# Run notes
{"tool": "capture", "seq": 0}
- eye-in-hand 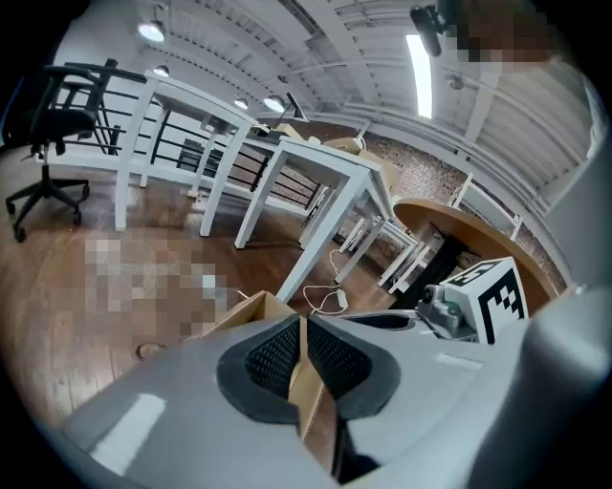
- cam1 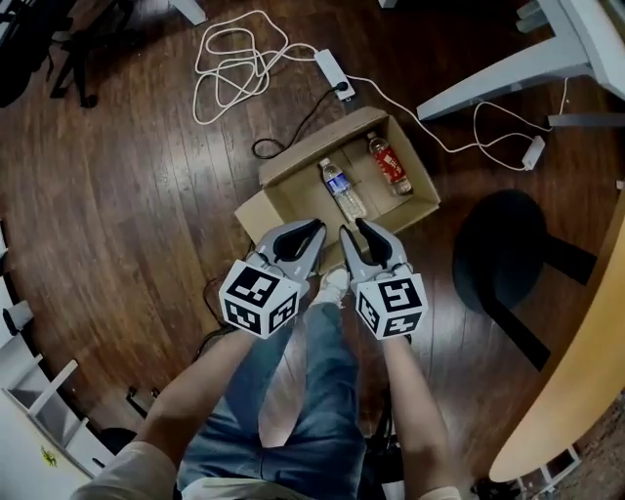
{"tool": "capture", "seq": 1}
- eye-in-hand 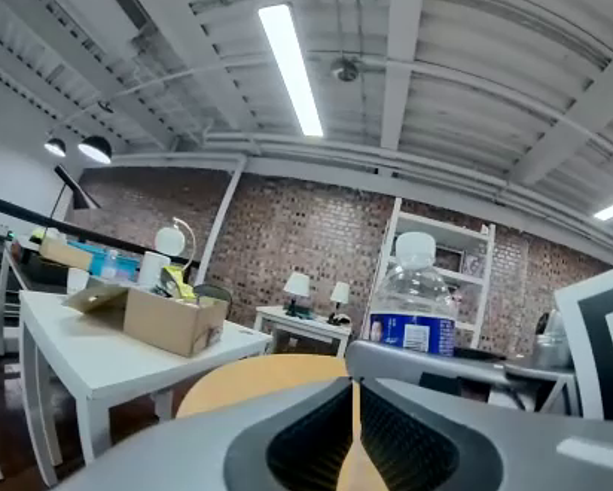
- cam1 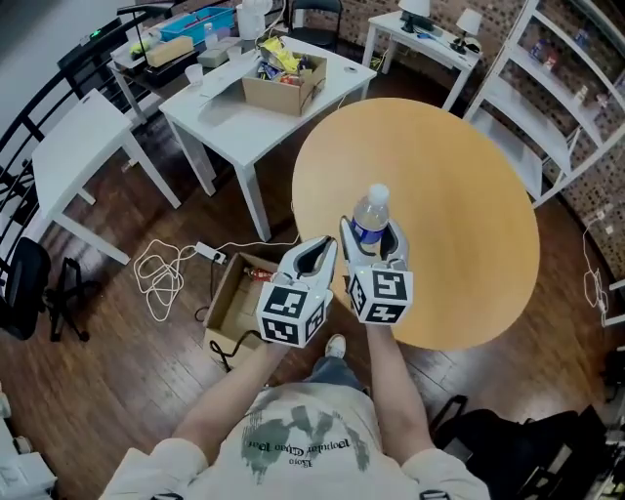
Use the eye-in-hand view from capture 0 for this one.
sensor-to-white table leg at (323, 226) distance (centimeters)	52.2
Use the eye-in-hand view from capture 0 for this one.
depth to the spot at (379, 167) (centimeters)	40.1
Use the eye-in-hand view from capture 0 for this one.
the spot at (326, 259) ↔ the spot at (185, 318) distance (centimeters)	139.5
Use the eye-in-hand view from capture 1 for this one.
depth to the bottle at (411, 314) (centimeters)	12.5
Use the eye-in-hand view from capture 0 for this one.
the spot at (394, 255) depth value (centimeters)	222.8
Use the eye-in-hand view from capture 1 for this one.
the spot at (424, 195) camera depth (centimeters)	246.8
